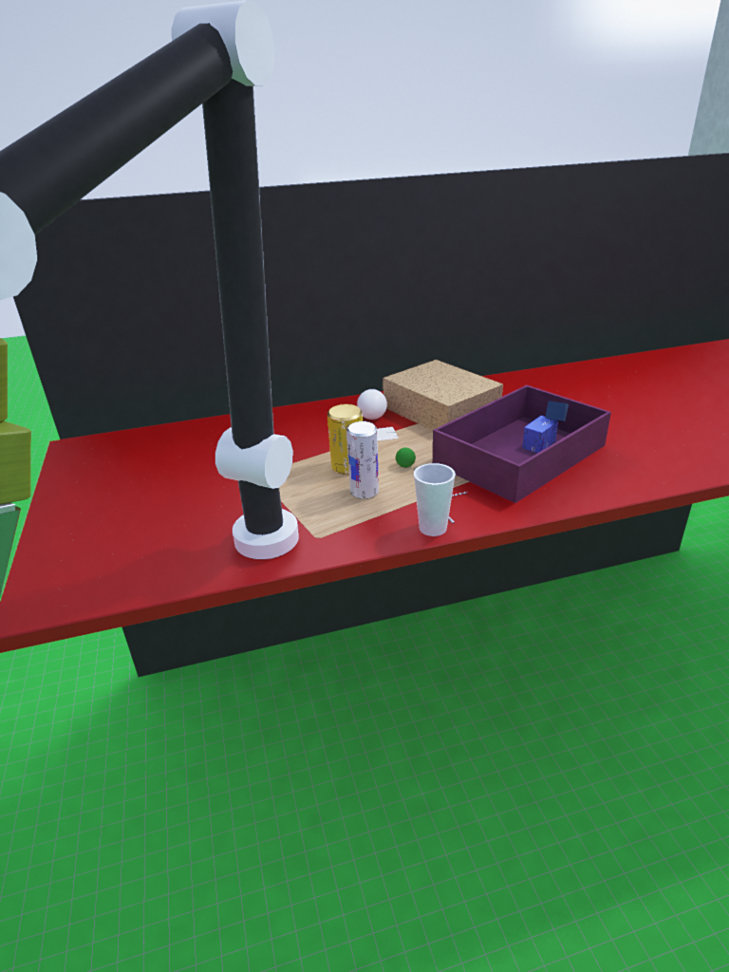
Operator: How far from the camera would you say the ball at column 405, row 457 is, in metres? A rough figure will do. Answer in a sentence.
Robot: The range from the camera to the ball at column 405, row 457 is 1.2 m.
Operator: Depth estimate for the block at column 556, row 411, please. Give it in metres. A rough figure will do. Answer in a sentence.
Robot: The camera's distance to the block at column 556, row 411 comes out to 1.2 m.
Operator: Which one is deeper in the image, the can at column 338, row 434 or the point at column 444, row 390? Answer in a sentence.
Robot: Looking at the point at column 444, row 390 and the can at column 338, row 434, the one further back is the point at column 444, row 390.
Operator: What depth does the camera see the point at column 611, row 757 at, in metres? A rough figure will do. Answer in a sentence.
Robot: Along the camera's viewing axis, the point at column 611, row 757 is 1.7 m out.
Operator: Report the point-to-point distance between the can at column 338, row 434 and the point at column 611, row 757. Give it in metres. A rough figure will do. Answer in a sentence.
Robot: The distance separating the can at column 338, row 434 and the point at column 611, row 757 is roughly 1.2 m.
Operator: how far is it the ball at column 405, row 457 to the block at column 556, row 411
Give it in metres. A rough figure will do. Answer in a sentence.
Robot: The real-world distance between the ball at column 405, row 457 and the block at column 556, row 411 is approximately 0.3 m.
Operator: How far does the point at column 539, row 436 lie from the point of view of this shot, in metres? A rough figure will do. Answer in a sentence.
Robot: The range from the camera to the point at column 539, row 436 is 1.2 m.
